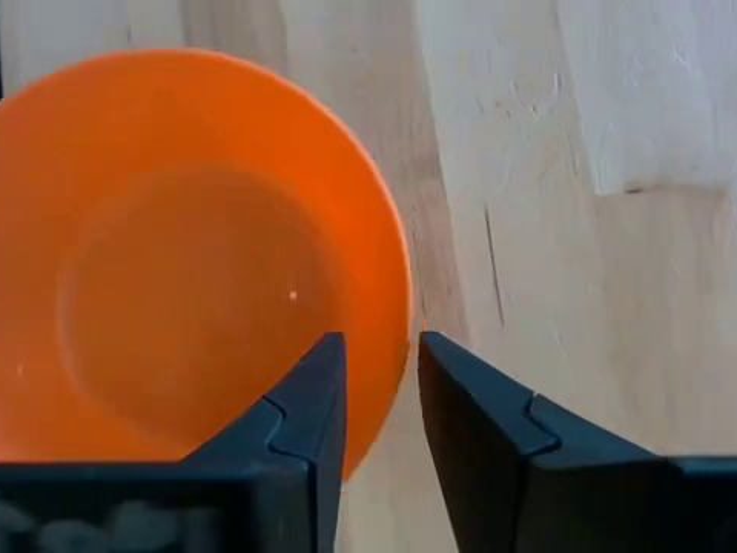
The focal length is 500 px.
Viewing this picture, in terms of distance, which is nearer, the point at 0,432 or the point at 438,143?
the point at 0,432

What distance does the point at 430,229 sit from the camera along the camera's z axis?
0.158 meters

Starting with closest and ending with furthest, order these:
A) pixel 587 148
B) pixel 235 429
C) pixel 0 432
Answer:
1. pixel 235 429
2. pixel 0 432
3. pixel 587 148

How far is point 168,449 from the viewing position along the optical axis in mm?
142

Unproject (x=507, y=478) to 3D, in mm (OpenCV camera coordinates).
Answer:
(18, 26, 65)

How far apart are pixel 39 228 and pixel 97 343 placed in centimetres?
3.6

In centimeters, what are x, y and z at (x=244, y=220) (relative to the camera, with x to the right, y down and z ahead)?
(-3.7, -1.7, 14.7)

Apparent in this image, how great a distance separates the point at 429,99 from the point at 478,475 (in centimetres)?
12.2

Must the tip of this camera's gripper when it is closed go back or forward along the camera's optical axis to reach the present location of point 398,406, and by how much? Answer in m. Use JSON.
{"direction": "forward", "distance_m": 0.044}

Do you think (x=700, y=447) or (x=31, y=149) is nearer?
(x=31, y=149)

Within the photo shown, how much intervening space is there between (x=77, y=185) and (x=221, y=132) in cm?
4.1

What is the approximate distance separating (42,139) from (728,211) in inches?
7.71

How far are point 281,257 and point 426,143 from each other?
0.191 feet

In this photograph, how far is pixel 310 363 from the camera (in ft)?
0.285

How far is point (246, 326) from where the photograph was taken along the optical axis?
147 mm

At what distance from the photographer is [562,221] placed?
0.158 metres

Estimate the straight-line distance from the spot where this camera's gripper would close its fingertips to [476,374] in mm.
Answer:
29

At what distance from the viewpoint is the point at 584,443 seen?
63 mm

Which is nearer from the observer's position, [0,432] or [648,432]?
[0,432]

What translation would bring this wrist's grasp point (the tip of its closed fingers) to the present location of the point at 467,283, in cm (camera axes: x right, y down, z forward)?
(2.5, -1.6, 4.7)

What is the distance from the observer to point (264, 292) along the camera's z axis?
0.483 ft

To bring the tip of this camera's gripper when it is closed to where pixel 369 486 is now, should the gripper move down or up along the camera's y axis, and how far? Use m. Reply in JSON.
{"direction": "down", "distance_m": 0.045}

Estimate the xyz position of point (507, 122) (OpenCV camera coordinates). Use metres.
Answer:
(0.044, -0.049, 0.160)

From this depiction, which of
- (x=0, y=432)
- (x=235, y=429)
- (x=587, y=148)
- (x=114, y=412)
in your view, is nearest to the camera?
(x=235, y=429)

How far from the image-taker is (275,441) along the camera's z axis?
6.1 cm

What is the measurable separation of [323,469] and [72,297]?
0.356ft

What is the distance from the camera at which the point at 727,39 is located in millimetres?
164
